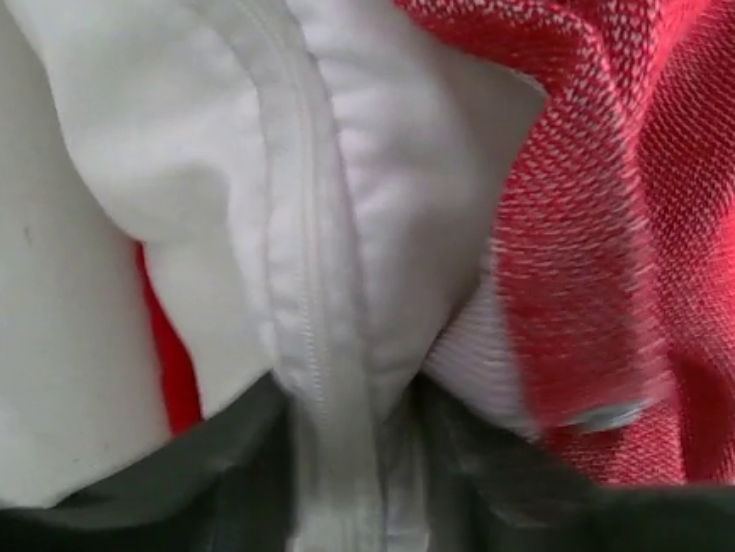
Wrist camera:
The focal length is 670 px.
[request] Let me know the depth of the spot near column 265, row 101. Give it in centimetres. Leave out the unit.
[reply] 11
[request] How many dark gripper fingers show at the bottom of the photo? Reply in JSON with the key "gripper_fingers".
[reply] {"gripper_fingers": 2}
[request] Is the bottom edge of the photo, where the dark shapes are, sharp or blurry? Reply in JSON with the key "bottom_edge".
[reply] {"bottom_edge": "blurry"}
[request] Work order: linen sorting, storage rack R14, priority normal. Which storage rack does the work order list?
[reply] The work order lists storage rack R14.
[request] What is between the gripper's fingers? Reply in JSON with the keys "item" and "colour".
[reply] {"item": "fabric with a stitched seam", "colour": "white"}
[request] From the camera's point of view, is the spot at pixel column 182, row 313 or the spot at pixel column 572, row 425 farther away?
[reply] spot at pixel column 182, row 313
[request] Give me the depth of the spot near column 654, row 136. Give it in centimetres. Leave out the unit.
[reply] 11
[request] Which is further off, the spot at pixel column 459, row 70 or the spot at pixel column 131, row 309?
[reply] spot at pixel column 131, row 309
